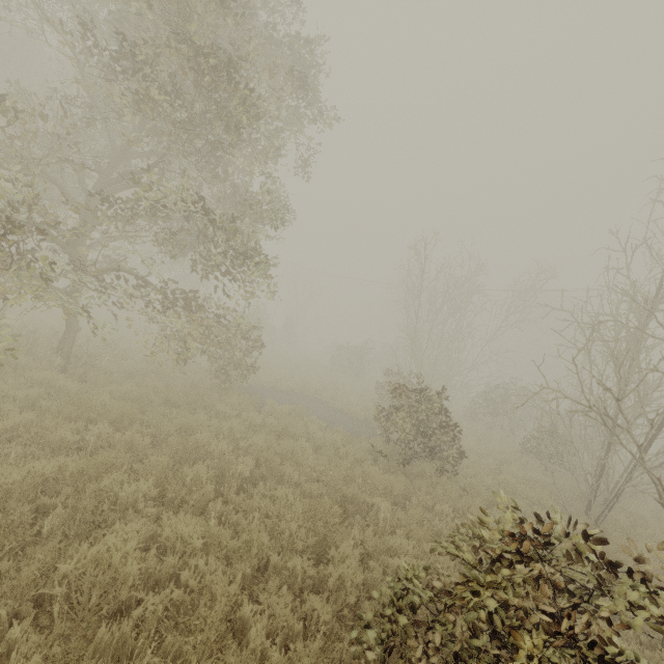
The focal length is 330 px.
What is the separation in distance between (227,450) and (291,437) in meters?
2.79

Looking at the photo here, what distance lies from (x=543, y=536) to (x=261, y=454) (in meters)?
6.02

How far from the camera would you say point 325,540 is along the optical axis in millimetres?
5207

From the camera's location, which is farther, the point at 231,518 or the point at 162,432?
the point at 162,432

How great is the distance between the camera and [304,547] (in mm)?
4766

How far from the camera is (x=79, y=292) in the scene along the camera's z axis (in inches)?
402

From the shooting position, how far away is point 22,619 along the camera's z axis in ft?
10.0

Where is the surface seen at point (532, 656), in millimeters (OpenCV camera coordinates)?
(1335, 2155, 2207)

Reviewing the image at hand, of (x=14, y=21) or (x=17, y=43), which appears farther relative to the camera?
(x=17, y=43)

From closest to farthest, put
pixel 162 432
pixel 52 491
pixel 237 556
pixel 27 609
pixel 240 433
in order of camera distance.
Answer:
pixel 27 609 < pixel 237 556 < pixel 52 491 < pixel 162 432 < pixel 240 433

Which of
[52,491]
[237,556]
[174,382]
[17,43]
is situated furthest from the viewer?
[17,43]

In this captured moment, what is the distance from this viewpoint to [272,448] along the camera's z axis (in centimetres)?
782

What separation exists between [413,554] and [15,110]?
11.0 metres

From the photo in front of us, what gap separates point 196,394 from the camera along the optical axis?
948cm

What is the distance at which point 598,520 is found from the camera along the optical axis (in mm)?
8914

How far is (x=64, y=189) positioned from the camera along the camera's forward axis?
9469mm

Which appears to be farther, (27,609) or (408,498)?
(408,498)

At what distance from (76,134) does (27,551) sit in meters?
12.5

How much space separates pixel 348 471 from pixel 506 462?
26.5 feet

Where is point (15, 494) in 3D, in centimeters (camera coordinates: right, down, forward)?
(-402, 206, 421)

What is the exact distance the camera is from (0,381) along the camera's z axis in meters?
7.05

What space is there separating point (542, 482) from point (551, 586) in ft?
36.9

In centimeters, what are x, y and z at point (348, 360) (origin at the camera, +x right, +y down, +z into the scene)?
(136, 241, 2809)
